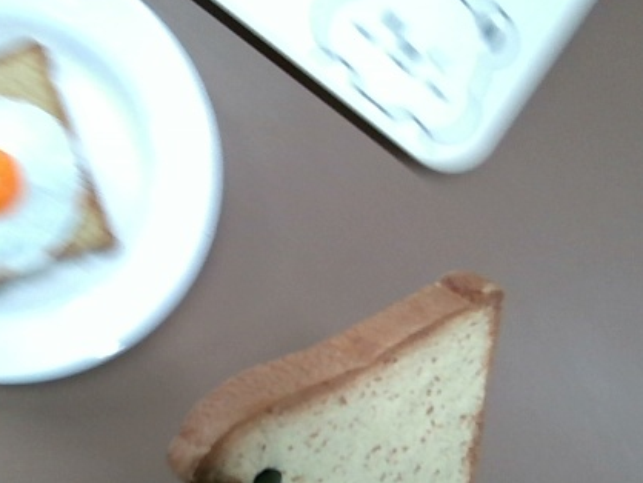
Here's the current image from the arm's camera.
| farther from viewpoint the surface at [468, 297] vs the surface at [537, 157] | The surface at [537, 157] |
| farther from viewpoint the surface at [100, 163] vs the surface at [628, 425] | The surface at [628, 425] |
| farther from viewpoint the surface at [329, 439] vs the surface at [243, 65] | The surface at [243, 65] |
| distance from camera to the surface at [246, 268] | 36 centimeters |
